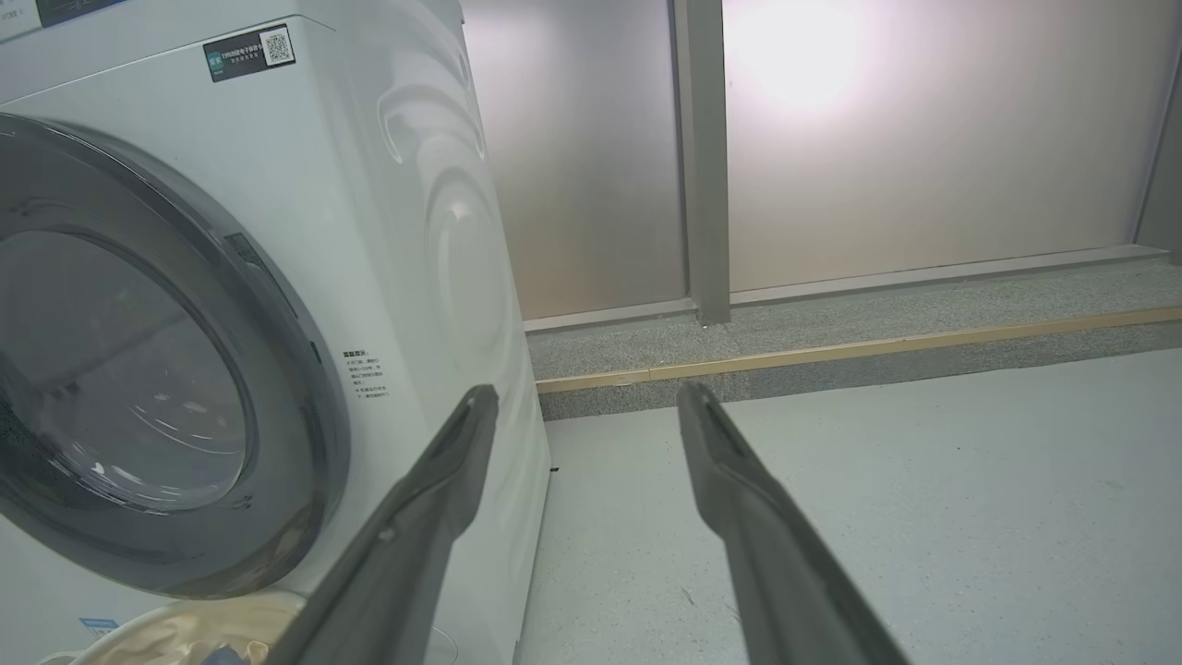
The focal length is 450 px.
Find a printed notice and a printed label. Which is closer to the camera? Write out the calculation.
Printed notice: at (367, 375), depth ≈ 41.1 cm
Printed label: at (256, 52), depth ≈ 32.2 cm
Depths: 32.2 < 41.1
Closer: printed label
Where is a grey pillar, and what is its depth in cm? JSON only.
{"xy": [699, 153], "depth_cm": 117.2}
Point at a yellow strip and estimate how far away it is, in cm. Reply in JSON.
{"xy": [995, 333], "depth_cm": 106.1}
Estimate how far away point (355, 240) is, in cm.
36.9
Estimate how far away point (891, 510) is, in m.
0.754
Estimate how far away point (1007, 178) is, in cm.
125.6
